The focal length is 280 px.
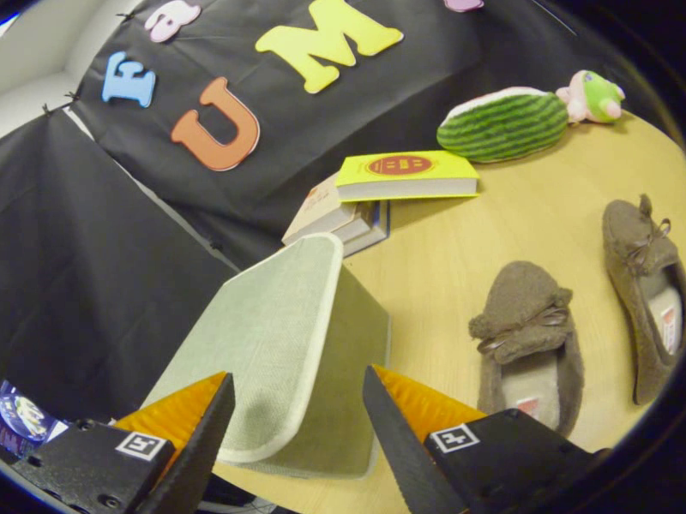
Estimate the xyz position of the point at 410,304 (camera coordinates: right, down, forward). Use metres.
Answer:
(0.095, 0.074, 0.379)

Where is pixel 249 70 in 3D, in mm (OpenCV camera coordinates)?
(-244, -645, 625)

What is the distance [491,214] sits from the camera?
413 mm

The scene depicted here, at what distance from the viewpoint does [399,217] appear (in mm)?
614

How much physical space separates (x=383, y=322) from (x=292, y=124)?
0.693 meters

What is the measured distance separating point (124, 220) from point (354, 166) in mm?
875

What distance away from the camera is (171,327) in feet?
2.780

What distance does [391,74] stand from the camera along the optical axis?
0.590m

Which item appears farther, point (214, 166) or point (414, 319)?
point (214, 166)

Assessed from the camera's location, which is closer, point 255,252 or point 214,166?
point 214,166

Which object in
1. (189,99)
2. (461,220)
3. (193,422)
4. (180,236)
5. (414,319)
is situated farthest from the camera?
(180,236)

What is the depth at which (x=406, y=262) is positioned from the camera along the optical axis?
463 mm

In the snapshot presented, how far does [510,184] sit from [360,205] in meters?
0.301

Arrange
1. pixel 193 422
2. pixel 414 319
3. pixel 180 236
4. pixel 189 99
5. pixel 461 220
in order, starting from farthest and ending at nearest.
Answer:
1. pixel 180 236
2. pixel 189 99
3. pixel 461 220
4. pixel 414 319
5. pixel 193 422

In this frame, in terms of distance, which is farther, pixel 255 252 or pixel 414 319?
pixel 255 252

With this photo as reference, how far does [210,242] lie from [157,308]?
39.0cm

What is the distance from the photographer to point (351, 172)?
545 mm

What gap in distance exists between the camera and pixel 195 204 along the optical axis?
968 mm

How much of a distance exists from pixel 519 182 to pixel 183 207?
1.122 m

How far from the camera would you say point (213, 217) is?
1.006 meters

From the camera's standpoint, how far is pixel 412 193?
0.487m

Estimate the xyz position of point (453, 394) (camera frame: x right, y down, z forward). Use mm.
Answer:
(114, 150, 230)

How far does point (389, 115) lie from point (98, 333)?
1227mm
